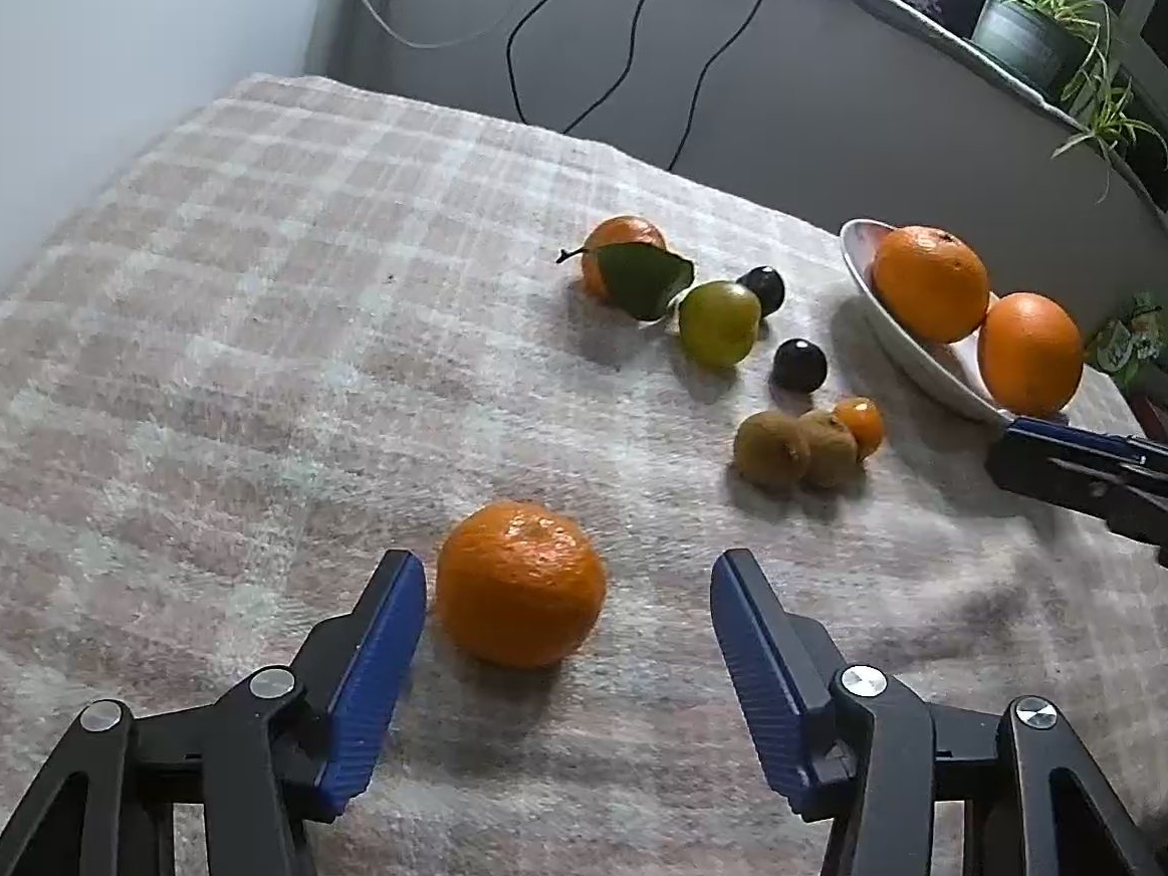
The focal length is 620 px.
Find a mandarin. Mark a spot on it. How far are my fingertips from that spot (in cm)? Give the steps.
Where the fingertips would meet: at (569, 564), depth ~ 13.1 cm
Mandarin: at (520, 584), depth ~ 12.9 cm
Forward = object depth - fingertip depth = 12.9 - 13.1 = -0.2 cm
Right of the fingertips ~ -1.0 cm
Down from the fingertips ~ 0.4 cm
Total distance = sqrt(forward**2 + right**2 + down**2) = sqrt((-0.2)**2 + (-1.0)**2 + 0.4**2) = 1.1 cm
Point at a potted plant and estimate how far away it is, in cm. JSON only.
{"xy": [1033, 16], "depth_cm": 50.6}
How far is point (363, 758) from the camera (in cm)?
7.4
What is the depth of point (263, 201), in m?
0.243
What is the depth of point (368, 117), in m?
0.322
